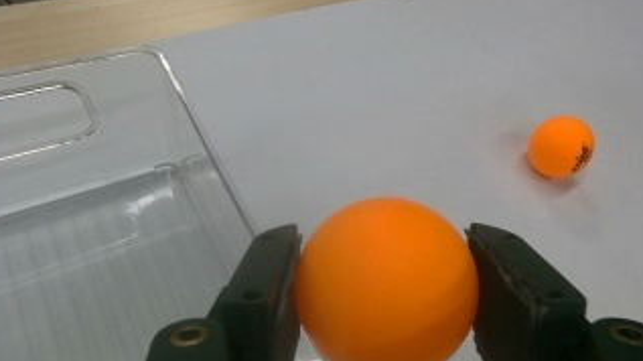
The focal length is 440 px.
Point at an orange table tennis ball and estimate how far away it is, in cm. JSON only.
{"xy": [386, 276], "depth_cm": 7.1}
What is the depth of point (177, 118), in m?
0.27
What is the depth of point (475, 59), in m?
0.36
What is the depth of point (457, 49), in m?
0.36
